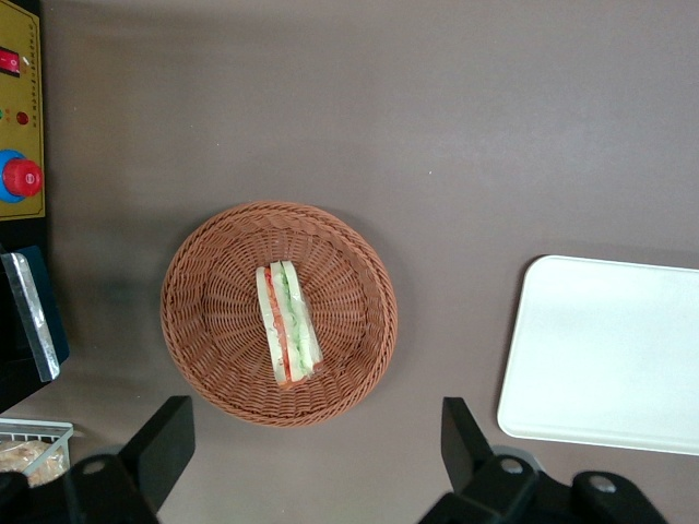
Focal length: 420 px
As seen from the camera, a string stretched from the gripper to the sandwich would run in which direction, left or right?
left

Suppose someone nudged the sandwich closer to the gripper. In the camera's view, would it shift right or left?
right

